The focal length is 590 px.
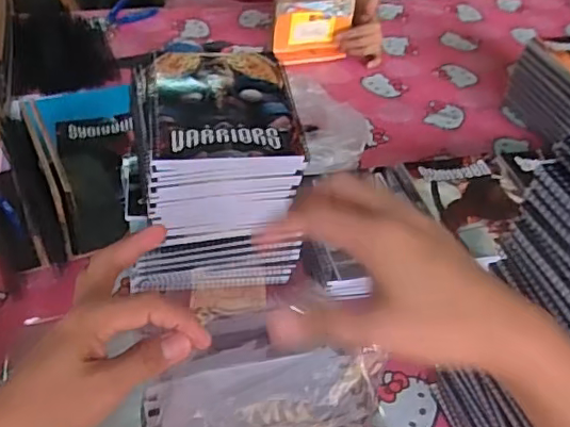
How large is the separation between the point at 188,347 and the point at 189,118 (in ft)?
1.051

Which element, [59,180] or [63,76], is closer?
[59,180]

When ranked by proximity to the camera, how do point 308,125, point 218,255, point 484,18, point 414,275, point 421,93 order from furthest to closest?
point 484,18
point 421,93
point 308,125
point 218,255
point 414,275

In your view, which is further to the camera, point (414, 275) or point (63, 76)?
point (63, 76)

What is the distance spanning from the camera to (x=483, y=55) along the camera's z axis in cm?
131.6

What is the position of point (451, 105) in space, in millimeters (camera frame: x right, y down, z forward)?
(311, -201, 1141)

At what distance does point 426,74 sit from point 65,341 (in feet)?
3.438

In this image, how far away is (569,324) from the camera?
45.2cm

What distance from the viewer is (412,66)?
1.235 metres

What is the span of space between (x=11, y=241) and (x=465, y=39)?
3.412ft

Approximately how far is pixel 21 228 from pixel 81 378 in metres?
0.501

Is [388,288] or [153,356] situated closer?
[388,288]

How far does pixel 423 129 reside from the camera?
1065 millimetres

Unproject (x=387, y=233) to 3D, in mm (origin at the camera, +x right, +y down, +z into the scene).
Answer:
(52, 11, 307)

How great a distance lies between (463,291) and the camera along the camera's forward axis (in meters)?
0.290

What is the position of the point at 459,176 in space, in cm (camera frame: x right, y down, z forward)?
(26.0, -5.5, 90.3)

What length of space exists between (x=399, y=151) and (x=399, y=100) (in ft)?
0.539

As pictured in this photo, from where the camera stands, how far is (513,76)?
3.722 ft

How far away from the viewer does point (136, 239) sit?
400 millimetres

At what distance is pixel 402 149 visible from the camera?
1022mm

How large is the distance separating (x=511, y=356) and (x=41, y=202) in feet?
1.963

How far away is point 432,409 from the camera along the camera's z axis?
662mm

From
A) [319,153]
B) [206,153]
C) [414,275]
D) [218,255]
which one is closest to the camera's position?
[414,275]
